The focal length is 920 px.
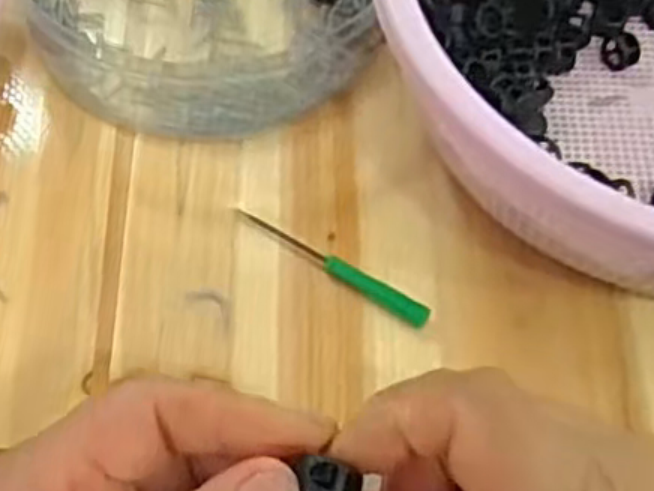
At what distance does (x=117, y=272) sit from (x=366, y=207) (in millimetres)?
119

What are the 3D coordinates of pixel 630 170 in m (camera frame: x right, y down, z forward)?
(0.136, -0.034, 0.451)

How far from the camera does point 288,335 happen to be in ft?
1.309

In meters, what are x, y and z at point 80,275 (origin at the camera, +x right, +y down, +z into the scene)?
(-0.112, 0.014, 0.408)

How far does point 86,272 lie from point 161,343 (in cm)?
5.1

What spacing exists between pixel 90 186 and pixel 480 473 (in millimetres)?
283

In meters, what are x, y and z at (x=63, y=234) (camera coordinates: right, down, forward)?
(-0.123, -0.005, 0.417)

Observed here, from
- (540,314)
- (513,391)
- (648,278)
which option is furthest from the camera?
(540,314)

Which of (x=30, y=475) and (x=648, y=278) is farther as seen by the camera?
(x=648, y=278)

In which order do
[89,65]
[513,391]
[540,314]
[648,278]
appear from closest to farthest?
[513,391] < [648,278] < [540,314] < [89,65]

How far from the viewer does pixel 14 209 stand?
42.1cm

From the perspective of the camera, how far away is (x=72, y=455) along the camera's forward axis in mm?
212

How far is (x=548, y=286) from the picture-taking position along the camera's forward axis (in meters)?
0.420

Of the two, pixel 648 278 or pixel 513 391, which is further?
pixel 648 278

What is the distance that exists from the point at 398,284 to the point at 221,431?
20.5 centimetres

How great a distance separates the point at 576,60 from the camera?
1.567 feet

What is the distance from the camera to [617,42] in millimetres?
479

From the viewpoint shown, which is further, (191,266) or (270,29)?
(270,29)

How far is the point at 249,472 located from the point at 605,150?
0.298 metres

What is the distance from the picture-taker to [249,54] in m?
0.470

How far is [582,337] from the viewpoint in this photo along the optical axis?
1.345 ft

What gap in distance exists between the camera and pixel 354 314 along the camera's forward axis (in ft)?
1.331

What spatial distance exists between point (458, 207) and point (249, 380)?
0.128 meters
